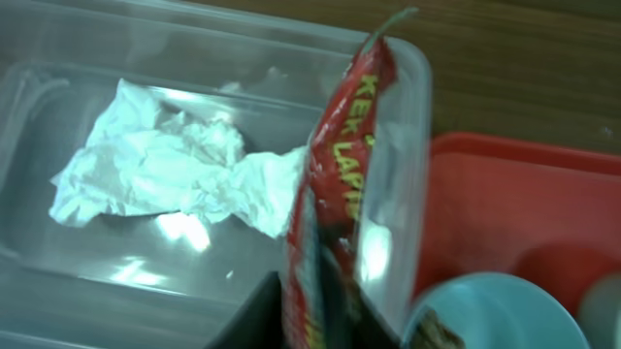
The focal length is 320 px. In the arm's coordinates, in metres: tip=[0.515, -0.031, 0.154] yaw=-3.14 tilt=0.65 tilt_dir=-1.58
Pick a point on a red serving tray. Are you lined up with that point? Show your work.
Red serving tray: at (522, 214)
Spot straight below the gripper: (308, 256)
Gap right in the picture ≈ 0.176 m
Gap up in the picture ≈ 0.035 m
Picture right, in the arm's axes = (cos(yaw), sin(yaw)) = (cos(-3.14), sin(-3.14)) = (-1.000, -0.002)
Picture up, in the arm's axes = (-sin(yaw), cos(yaw)) = (0.002, -1.000)
Move = gap right × picture right + gap up × picture up = 0.176 × (-1.000, -0.002) + 0.035 × (0.002, -1.000) = (-0.176, -0.035) m
Target = tip + move = (0.515, -0.031) + (-0.176, -0.035) = (0.339, -0.066) m
Distance to move = √((-0.176)² + (-0.035)²) = 0.179 m
Lined up (within 0.02 m)? 0.179 ≥ 0.02, so no
